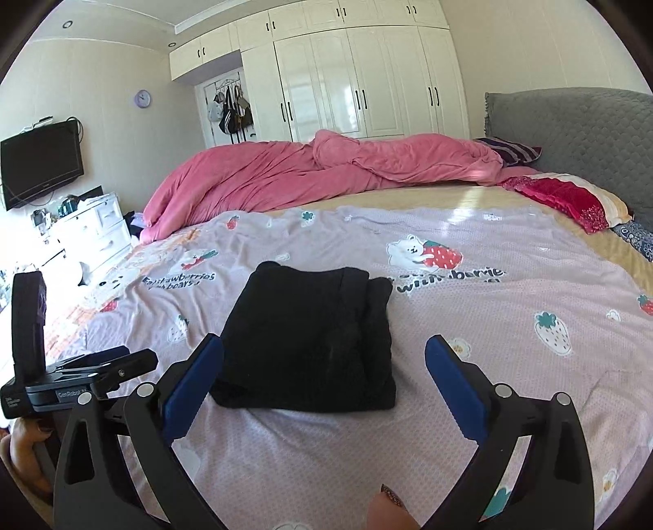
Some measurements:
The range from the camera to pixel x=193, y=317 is 407mm.
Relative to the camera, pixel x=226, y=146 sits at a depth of 1015mm.
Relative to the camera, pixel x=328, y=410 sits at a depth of 214mm.
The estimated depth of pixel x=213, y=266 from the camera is 565mm.
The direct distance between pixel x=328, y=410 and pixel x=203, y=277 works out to 440mm.
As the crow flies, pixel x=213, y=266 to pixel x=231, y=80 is 3339mm.
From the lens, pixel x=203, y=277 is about 531mm away.
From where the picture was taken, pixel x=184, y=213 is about 976mm away.
